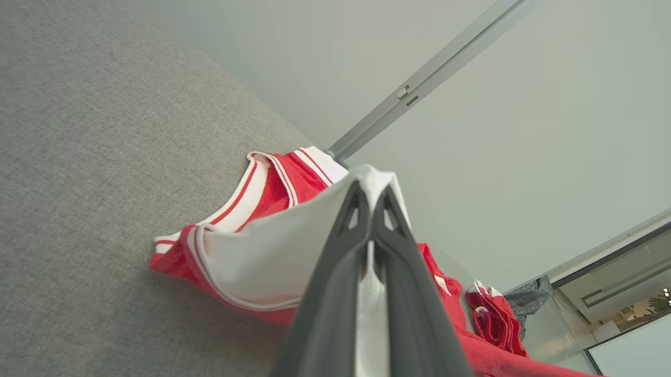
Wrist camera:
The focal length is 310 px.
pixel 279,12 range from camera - 60.6 cm
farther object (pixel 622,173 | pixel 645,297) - pixel 645,297
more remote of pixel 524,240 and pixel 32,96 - pixel 524,240
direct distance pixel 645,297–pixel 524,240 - 365.4 cm
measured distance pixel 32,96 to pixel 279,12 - 51.4 cm
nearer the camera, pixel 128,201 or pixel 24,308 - pixel 24,308
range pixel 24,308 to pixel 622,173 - 123.9 cm
